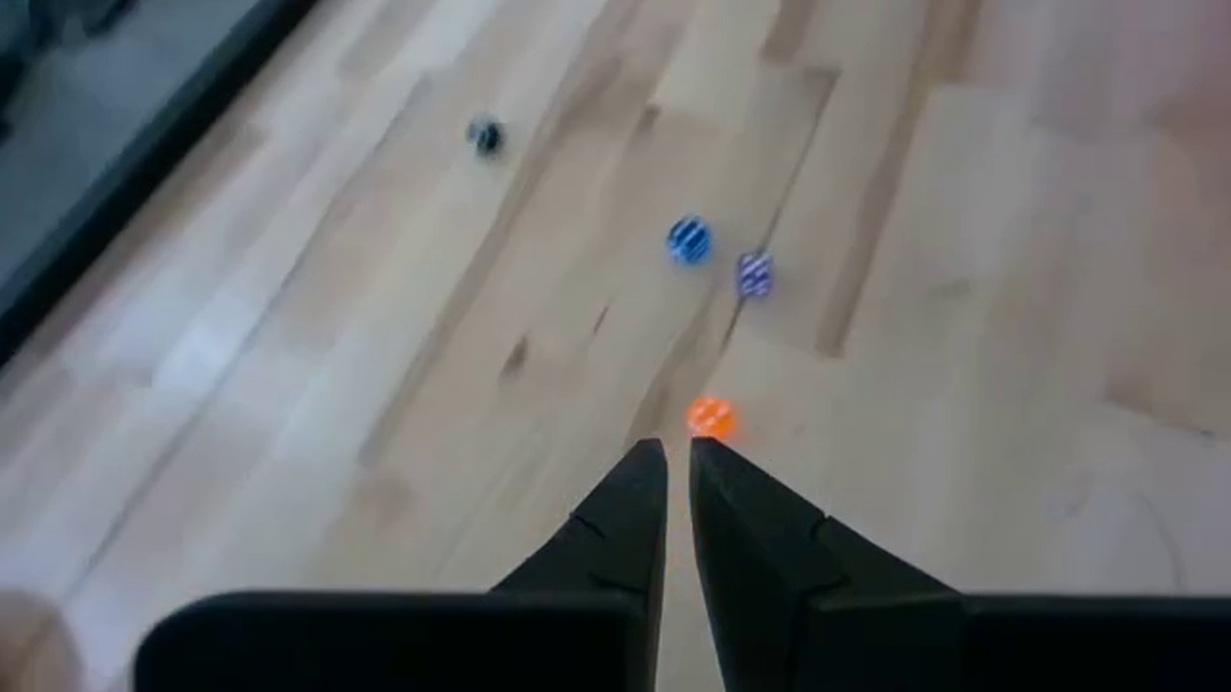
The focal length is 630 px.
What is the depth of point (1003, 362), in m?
0.23
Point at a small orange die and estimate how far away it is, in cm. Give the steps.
Position in the image: (712, 412)
Opposite edges: (687, 413), (734, 420)
Size in the image = sqrt((734 - 687)**2 + (420 - 413)**2) = 48 px
Actual size ~ 1.8 cm
Distance from the camera = focal length * actual size / size in the image = 630 * 1.8 / 48 = 23.6 cm
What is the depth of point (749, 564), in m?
0.07
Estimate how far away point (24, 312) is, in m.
0.34
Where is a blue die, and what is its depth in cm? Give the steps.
Position in the image: (689, 233)
Opposite edges: (689, 216), (689, 264)
Size in the image = 264 - 216 = 48 px
Actual size ~ 2.1 cm
Distance from the camera = focal length * actual size / size in the image = 630 * 2.1 / 48 = 27.6 cm
